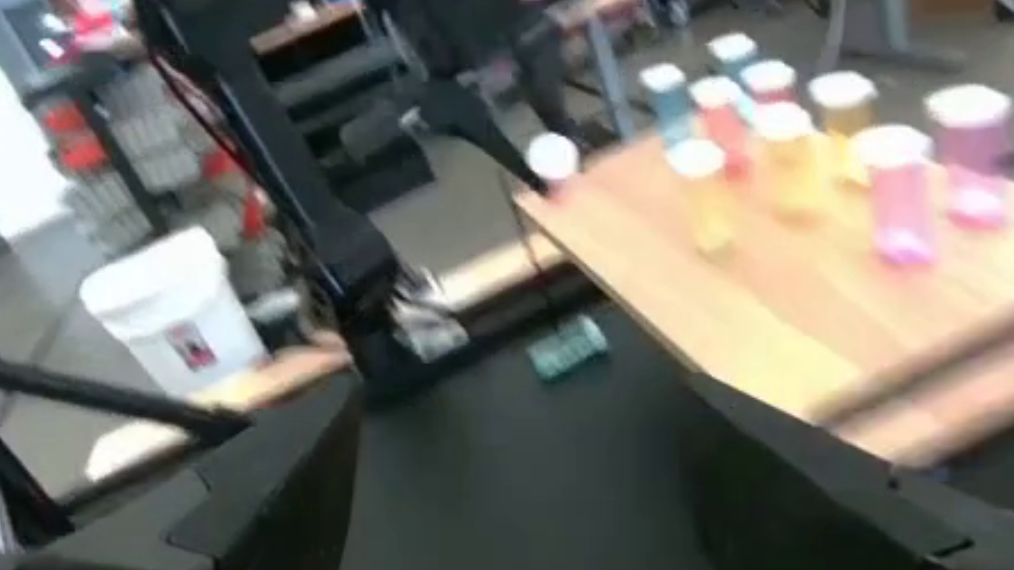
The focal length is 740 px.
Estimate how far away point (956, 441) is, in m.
0.261
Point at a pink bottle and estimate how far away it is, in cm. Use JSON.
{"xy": [890, 146], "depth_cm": 33.6}
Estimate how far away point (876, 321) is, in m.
0.325
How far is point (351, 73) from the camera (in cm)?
415.3
